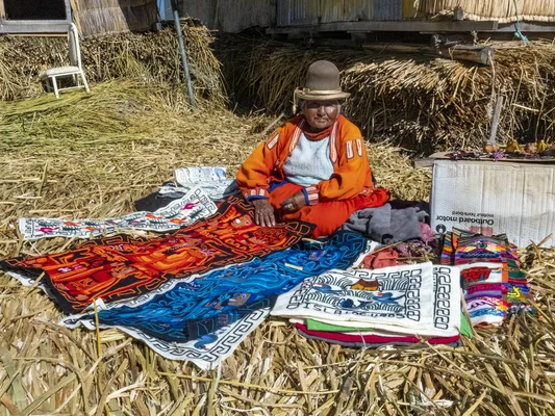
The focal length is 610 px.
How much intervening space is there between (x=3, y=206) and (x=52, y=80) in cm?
402

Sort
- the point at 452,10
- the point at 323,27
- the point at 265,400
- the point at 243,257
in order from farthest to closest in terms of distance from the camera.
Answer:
the point at 323,27
the point at 452,10
the point at 243,257
the point at 265,400

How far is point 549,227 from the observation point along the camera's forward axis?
11.3 ft

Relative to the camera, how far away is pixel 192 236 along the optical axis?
356 cm

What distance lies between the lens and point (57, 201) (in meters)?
4.41

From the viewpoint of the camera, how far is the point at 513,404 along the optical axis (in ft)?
6.71

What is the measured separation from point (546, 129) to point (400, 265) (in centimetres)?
310

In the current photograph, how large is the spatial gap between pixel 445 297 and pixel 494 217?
3.49 ft

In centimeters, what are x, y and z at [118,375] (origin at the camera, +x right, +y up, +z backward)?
(-61, -64, -234)

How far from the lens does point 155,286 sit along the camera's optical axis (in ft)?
9.61

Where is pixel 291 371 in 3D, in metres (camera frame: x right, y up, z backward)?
(0.05, -0.64, -2.38)

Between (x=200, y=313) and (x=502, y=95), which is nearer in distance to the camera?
(x=200, y=313)

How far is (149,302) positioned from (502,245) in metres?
1.88

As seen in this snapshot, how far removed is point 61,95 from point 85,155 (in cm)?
221

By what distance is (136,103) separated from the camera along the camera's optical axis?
7817 mm

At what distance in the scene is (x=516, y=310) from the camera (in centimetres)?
269

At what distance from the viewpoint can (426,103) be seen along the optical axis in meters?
5.67

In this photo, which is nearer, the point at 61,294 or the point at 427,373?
the point at 427,373

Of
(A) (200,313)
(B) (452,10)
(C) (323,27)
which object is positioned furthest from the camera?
(C) (323,27)

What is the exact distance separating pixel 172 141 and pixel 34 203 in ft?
7.80

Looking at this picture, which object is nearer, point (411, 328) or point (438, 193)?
point (411, 328)

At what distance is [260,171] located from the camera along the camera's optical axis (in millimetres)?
3929

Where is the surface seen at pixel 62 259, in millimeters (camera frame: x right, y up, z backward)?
(-1103, -265, -3155)
